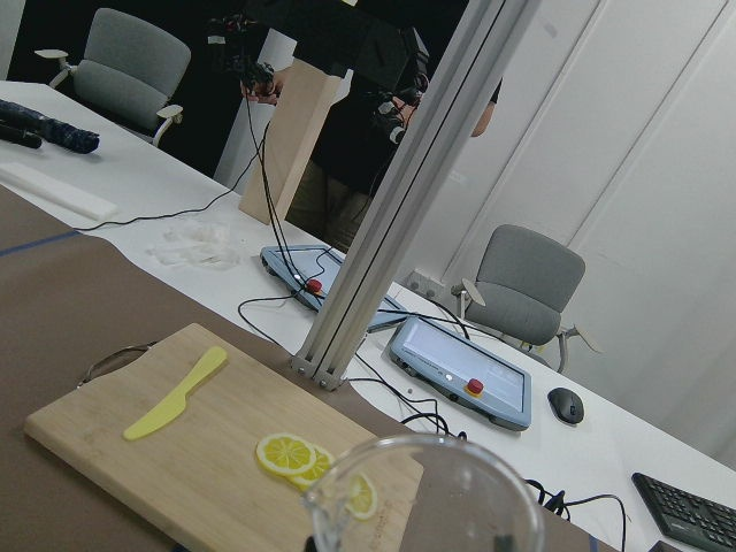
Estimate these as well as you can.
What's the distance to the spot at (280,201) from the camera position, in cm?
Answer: around 135.0 centimetres
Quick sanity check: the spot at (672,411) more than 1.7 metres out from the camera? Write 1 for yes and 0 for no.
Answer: 1
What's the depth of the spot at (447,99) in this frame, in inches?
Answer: around 21.4 inches
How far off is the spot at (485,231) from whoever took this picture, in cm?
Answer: around 251.7 centimetres
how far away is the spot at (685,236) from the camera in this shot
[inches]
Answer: around 90.4 inches
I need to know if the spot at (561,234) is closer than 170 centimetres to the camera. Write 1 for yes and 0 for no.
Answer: 0
